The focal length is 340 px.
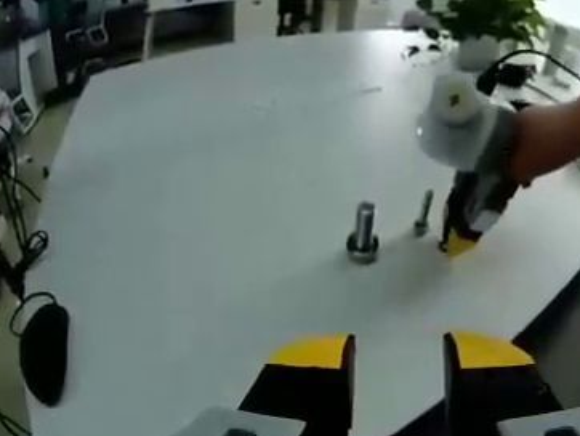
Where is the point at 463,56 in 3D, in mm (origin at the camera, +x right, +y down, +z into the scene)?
(536, -524, 900)

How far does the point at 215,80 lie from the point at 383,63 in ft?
1.59

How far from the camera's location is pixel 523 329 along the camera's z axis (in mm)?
269

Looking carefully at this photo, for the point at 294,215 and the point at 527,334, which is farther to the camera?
the point at 294,215

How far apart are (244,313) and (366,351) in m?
0.12

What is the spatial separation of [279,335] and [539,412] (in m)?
0.27

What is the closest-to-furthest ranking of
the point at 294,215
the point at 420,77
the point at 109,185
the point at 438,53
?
the point at 294,215, the point at 109,185, the point at 420,77, the point at 438,53

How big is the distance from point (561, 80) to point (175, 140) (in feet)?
4.12

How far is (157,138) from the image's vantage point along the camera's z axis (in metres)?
0.59

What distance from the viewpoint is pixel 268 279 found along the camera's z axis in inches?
13.88

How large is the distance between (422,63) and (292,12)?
341.2 centimetres

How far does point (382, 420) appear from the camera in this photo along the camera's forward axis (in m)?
0.23

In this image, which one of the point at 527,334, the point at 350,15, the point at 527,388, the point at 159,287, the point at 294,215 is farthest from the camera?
the point at 350,15

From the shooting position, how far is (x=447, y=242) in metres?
0.35

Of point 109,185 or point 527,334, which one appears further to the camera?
point 109,185

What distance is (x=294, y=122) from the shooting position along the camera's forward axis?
0.61 metres

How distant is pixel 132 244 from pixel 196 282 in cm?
11.4

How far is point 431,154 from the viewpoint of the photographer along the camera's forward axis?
0.26 m

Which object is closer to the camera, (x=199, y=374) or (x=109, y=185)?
(x=199, y=374)

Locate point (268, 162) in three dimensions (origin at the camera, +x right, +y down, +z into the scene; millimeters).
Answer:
(-34, -82, 513)

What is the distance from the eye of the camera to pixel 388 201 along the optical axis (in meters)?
0.43

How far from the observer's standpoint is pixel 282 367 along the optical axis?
9.2 centimetres

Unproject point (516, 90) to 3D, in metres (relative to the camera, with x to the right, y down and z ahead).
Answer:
(0.646, -0.376, 0.780)
